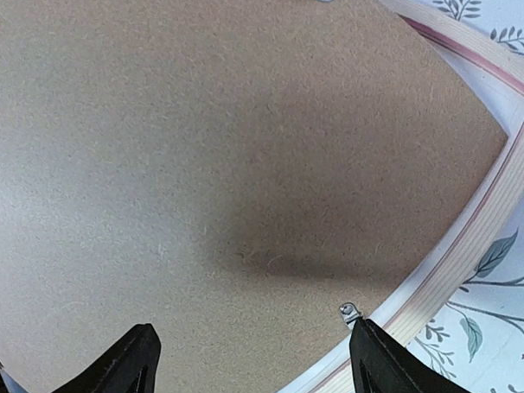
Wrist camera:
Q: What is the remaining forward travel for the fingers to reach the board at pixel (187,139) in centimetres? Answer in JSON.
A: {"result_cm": 7.2}
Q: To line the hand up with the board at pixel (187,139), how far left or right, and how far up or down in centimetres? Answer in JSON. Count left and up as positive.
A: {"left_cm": 3.0, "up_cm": 5.0}
